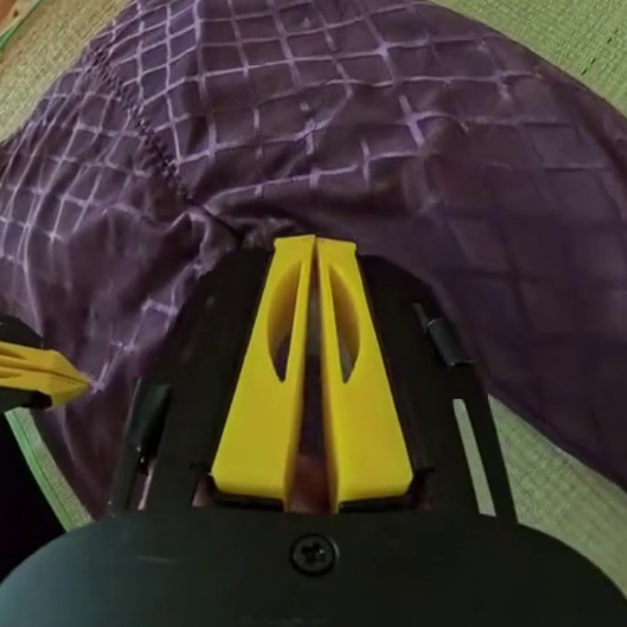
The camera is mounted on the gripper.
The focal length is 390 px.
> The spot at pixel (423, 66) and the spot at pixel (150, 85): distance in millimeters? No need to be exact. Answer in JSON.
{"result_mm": 200}
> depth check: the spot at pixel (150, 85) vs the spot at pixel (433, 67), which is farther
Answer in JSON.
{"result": "spot at pixel (150, 85)"}
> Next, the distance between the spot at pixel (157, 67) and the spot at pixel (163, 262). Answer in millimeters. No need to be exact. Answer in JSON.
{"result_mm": 160}
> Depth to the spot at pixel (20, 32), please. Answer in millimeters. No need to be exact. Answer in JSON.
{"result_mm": 346}
